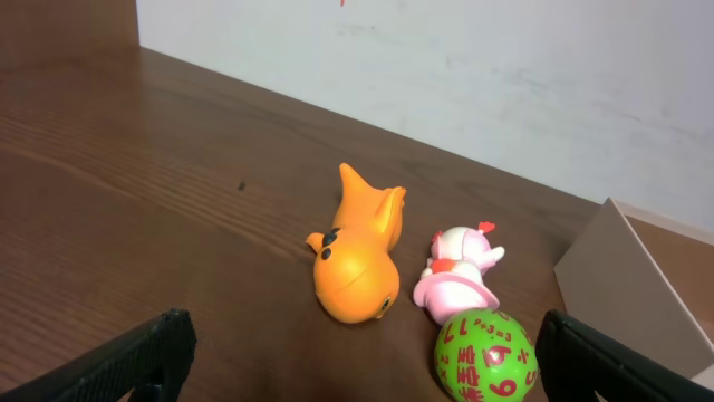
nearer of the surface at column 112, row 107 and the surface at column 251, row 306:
The surface at column 251, row 306
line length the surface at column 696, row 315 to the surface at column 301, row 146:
0.480 meters
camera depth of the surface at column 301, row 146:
0.501 meters
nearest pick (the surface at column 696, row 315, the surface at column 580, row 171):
The surface at column 696, row 315
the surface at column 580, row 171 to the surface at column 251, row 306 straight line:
0.536 meters
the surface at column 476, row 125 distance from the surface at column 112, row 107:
0.515 meters
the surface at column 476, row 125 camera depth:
0.568 meters
